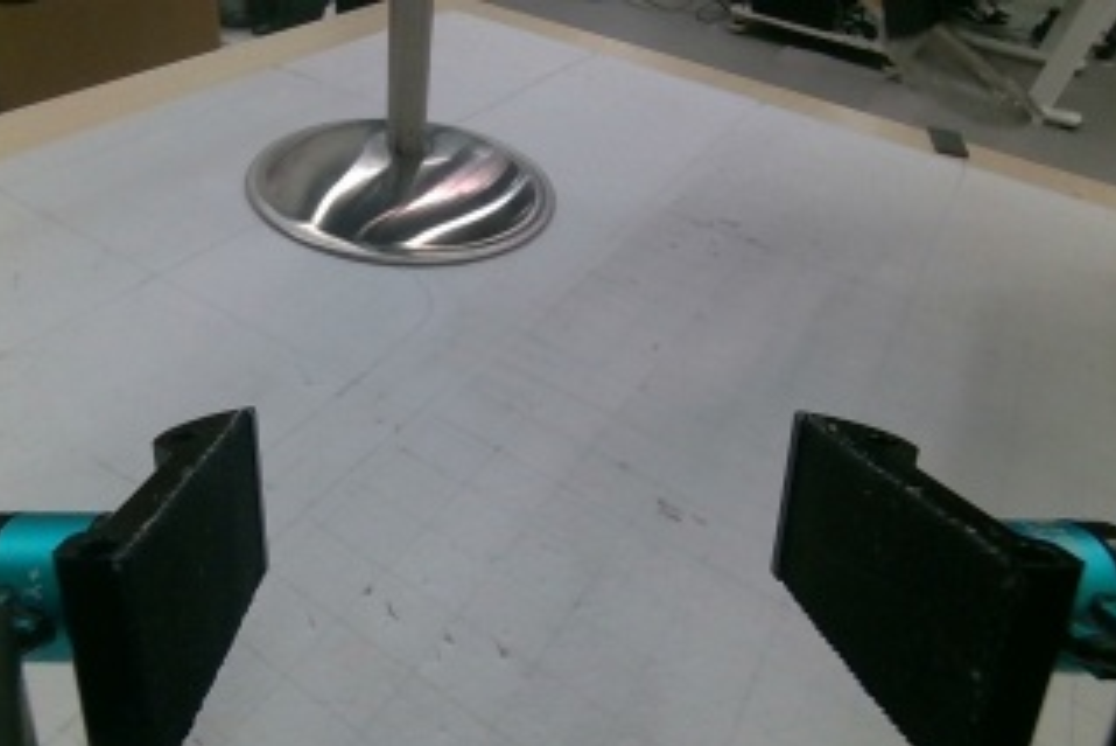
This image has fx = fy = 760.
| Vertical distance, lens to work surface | 17.5 cm |
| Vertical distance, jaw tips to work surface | 9.3 cm |
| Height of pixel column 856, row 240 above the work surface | 0.0 cm |
